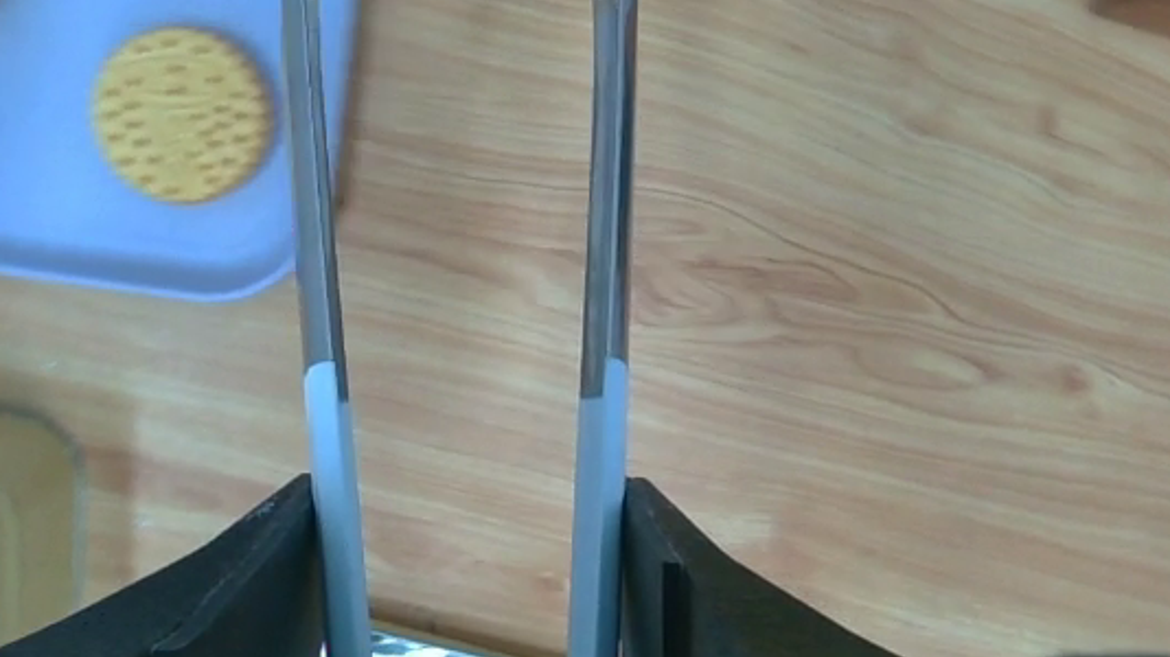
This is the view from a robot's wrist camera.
right or left: to end up in the horizontal centre of the frame, which way does the cookie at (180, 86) move? right
Would the cookie be too wide to fit between fingers spread 10 cm apart? Reply YES or NO. NO
